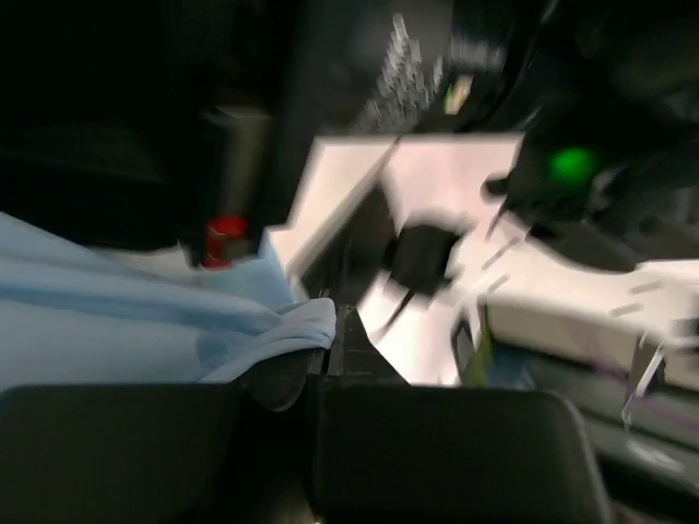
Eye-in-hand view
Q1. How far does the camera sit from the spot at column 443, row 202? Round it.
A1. 29 in

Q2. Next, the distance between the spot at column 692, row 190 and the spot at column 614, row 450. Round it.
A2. 184 in

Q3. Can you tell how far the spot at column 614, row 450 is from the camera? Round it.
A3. 151 in

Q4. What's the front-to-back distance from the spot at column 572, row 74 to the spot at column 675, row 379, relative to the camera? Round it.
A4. 123 in

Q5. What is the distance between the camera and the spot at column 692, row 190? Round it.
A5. 6 in

